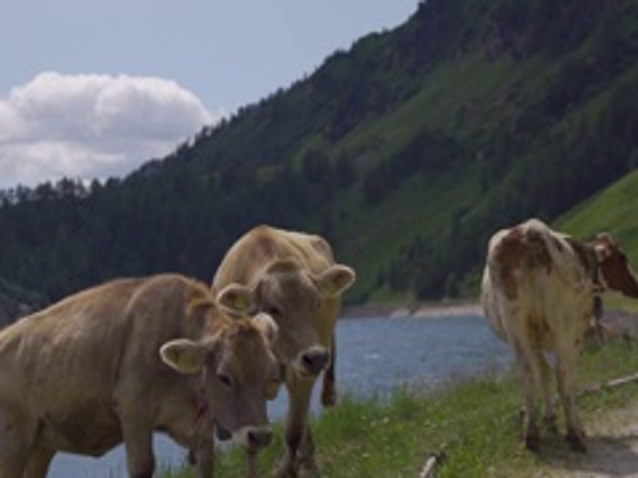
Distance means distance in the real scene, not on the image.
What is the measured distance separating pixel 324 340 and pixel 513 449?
9.09 feet

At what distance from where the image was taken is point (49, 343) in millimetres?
15202

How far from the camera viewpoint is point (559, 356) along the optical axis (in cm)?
1770

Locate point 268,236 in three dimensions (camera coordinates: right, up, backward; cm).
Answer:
(-70, 3, -1776)

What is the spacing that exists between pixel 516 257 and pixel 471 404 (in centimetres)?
610

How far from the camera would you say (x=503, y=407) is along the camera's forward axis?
21741mm

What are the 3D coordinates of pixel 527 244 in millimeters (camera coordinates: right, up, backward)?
(2756, -68, -17850)

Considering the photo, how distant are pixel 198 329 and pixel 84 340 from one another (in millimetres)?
1413

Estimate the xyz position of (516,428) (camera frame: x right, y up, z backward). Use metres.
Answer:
(2.70, -2.62, -18.54)

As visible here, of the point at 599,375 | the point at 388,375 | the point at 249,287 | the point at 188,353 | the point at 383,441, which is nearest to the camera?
the point at 188,353

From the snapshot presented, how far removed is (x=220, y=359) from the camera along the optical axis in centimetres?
1399

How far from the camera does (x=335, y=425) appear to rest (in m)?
21.3

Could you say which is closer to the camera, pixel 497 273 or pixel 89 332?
pixel 89 332

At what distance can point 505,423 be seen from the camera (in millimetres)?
19033

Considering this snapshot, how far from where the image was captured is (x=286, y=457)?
17.8m

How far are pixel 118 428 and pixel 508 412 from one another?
7.40 meters

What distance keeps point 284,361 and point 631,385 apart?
440 inches

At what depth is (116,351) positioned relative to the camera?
14.8 meters

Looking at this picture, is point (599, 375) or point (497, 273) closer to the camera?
point (497, 273)

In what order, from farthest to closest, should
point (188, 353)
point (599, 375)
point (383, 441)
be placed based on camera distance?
point (599, 375), point (383, 441), point (188, 353)

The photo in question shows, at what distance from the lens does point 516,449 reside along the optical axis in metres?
16.9

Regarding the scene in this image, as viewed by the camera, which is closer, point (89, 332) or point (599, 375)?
point (89, 332)

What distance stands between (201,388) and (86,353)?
59.9 inches
